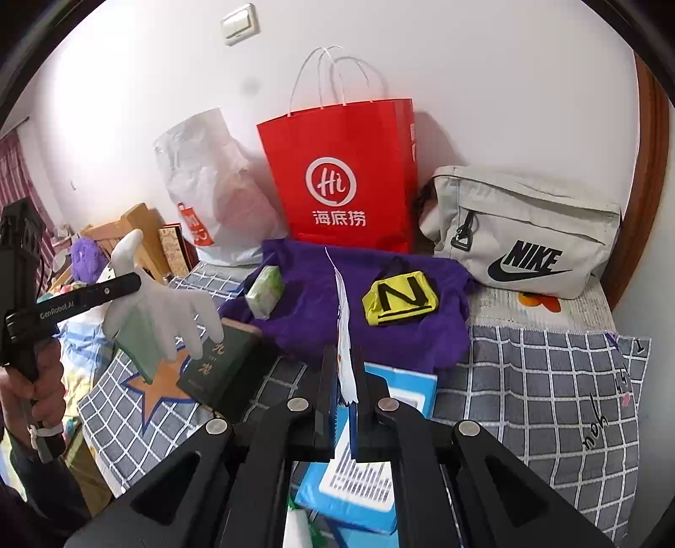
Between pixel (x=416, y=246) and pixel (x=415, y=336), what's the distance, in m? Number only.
0.192
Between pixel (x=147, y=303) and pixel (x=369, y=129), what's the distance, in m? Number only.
0.342
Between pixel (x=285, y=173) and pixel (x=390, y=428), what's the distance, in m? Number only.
0.425
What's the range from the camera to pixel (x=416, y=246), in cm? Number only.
45.4
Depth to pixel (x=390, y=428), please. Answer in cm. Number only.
6.8
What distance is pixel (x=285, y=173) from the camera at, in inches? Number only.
15.9
